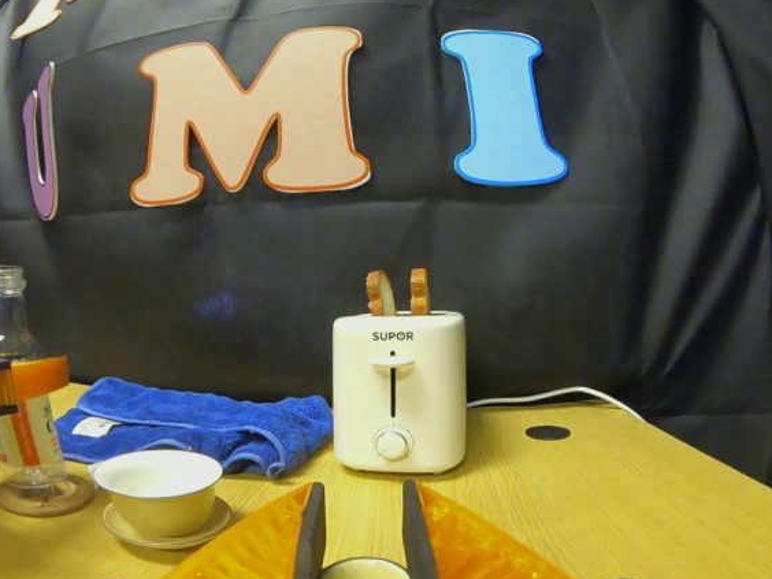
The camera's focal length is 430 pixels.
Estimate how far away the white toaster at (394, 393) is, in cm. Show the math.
Actual span ≈ 12.4 cm
Edges: (333, 394), (465, 392)
Span in the image = √((465 − 333)² + (394 − 392)²) = 132 px
Distance = focal length × actual span / span in the image = 430 × 12.4 / 132 = 40.4 cm
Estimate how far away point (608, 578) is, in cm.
18.0
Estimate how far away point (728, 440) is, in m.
0.475
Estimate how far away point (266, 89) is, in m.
0.592
